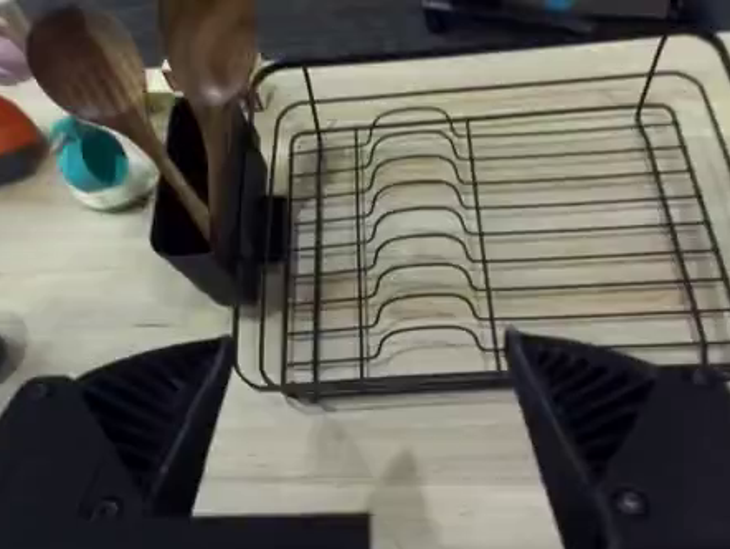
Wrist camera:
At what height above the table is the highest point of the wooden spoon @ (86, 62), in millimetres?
223 mm
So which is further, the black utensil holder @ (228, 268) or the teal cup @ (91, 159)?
the teal cup
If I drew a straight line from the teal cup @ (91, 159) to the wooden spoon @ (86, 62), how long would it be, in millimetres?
140 mm
